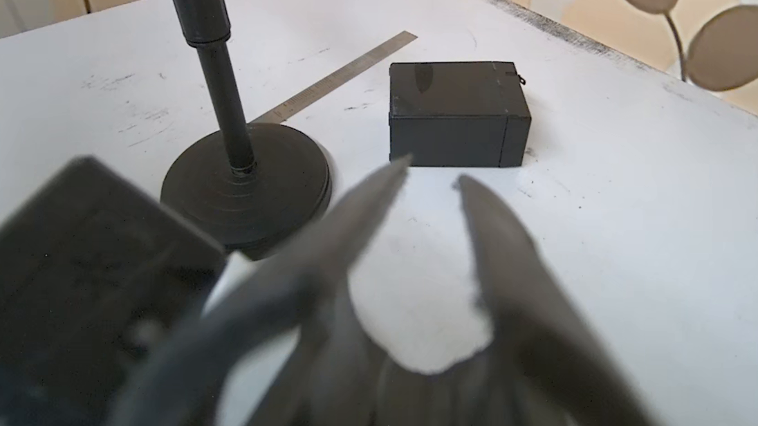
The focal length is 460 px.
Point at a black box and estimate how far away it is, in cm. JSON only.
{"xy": [460, 117], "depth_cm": 33.0}
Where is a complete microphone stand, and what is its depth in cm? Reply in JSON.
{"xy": [248, 183], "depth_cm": 31.9}
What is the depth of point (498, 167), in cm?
35.4
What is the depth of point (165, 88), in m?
0.422
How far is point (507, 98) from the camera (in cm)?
34.2
